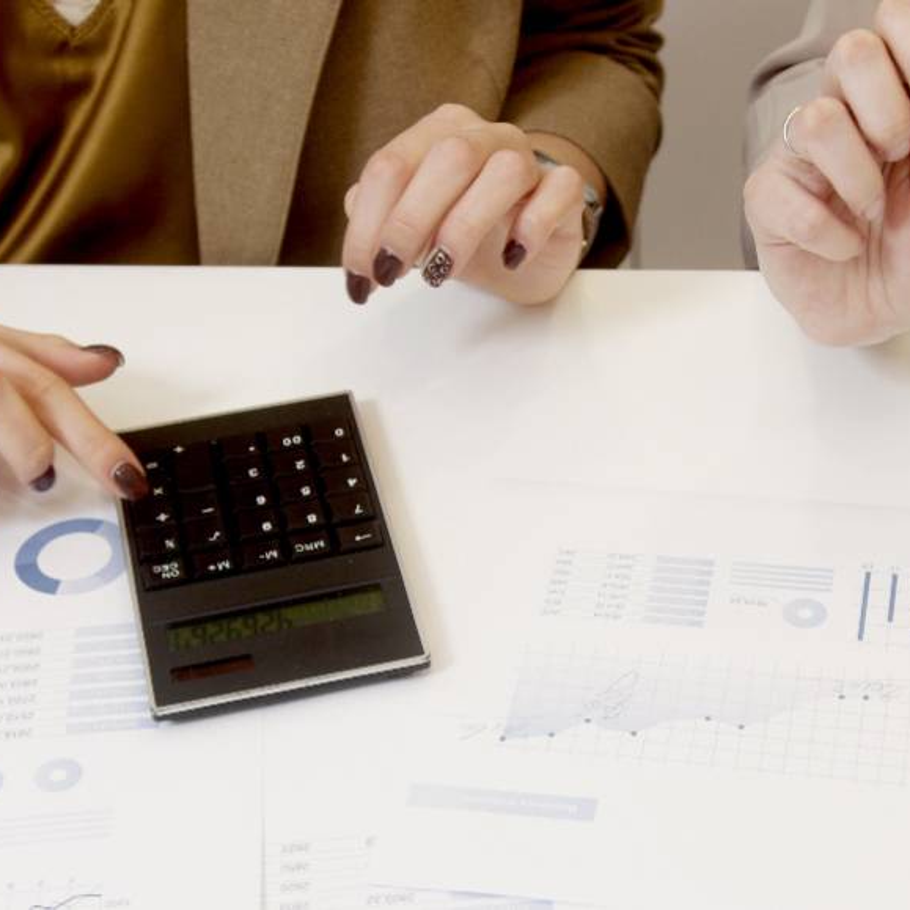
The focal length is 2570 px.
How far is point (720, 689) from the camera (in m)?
0.839
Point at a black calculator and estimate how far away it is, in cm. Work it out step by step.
Pixel: (264, 560)
Edge pixels: (236, 414), (289, 693)
Span in the image = sqrt((289 - 236)**2 + (693 - 414)**2) = 284 px
Physical span ~ 9.8 cm
Distance from the camera = focal length * physical span / span in the image = 2570 * 9.8 / 284 = 88.7 cm
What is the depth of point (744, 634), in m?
0.858
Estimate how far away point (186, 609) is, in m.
0.863
